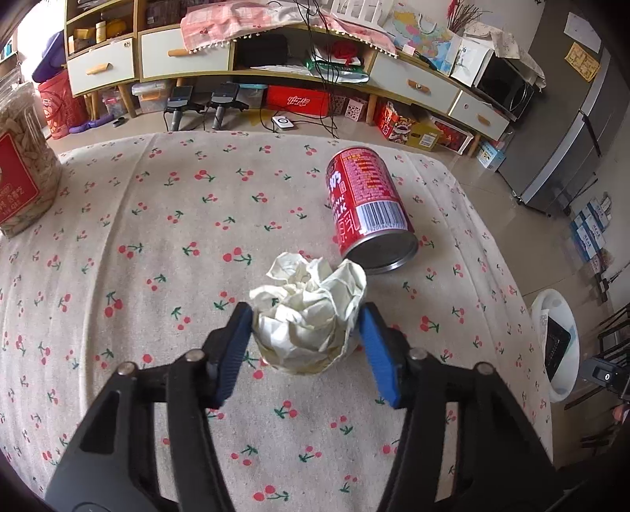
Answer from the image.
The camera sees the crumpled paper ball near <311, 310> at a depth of 9.9 cm.
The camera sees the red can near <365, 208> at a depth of 13.8 cm.
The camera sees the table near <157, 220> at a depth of 15.4 cm.
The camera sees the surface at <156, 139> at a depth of 20.1 cm.
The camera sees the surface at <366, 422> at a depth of 10.9 cm.
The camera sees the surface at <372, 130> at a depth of 100.0 cm.
